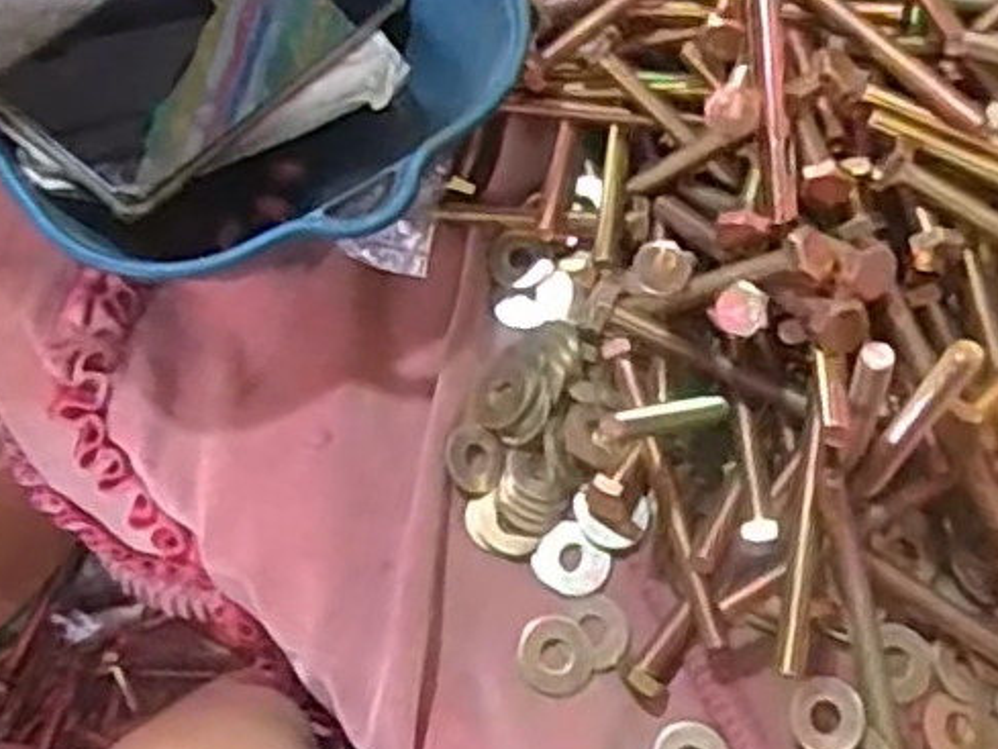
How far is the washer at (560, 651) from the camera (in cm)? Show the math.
Endpoints: (555, 614), (555, 697)
Actual size ≈ 2.8 cm
Apparent size = 697 - 614 = 83 px
Focal length ≈ 1170 px
Distance from the camera = focal length · actual size / apparent size = 1170 · 2.8 / 83 = 39.5 cm
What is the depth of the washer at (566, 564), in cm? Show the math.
Endpoints: (542, 538), (598, 591)
Actual size ≈ 2.7 cm
Apparent size = √((598 - 542)² + (591 - 538)²) = 77 px
Distance from the camera = focal length · actual size / apparent size = 1170 · 2.7 / 77 = 41.0 cm
